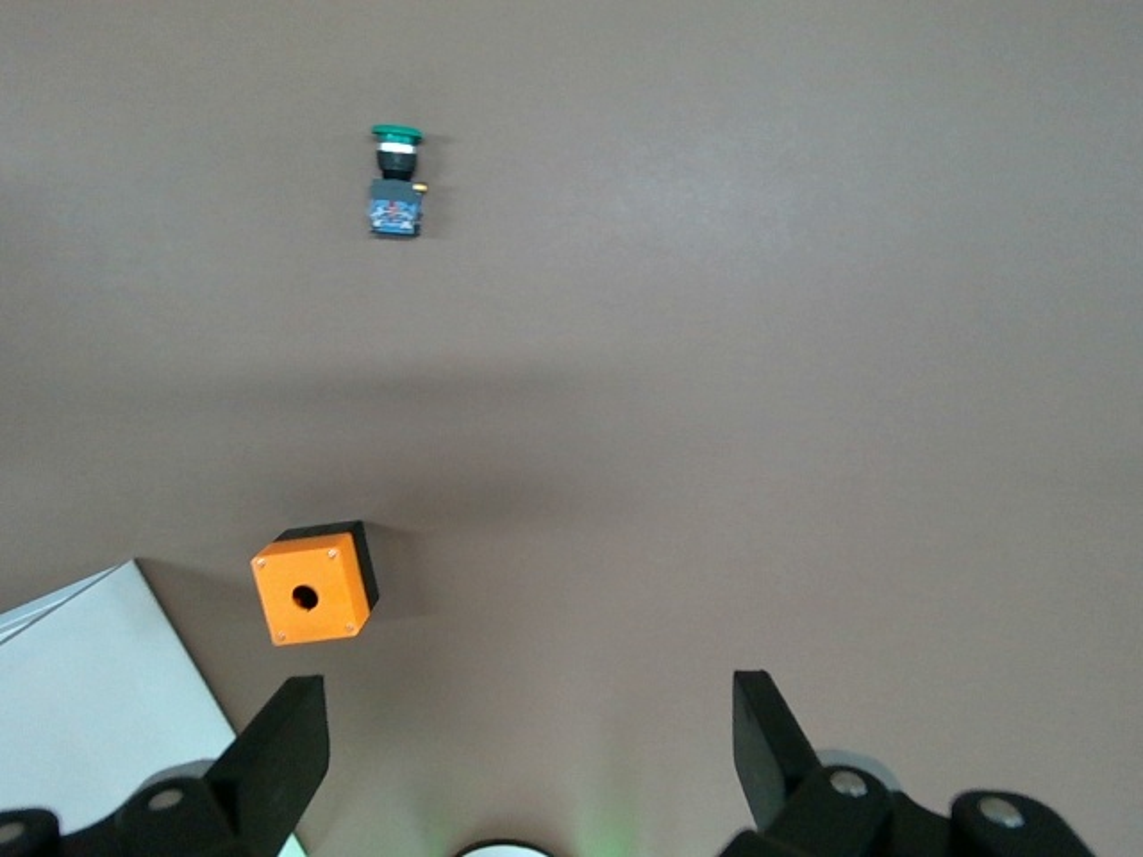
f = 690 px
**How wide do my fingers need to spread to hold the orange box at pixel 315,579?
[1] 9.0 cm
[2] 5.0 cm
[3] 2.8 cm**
[1] 9.0 cm

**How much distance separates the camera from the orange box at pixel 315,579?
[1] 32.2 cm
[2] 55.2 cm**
[2] 55.2 cm

